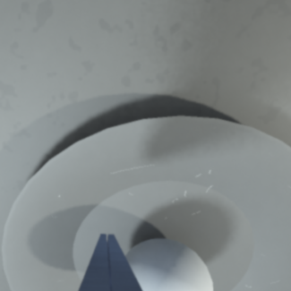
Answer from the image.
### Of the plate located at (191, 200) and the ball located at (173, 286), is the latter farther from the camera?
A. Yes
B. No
B.

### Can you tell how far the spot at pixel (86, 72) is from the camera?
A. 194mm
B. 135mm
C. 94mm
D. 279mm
A.

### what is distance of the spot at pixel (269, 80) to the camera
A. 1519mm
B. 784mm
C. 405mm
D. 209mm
D.

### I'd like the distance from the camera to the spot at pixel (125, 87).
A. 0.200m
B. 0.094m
A.

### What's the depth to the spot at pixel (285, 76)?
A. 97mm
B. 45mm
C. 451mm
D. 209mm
D.

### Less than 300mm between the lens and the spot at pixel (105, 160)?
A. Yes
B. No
A.

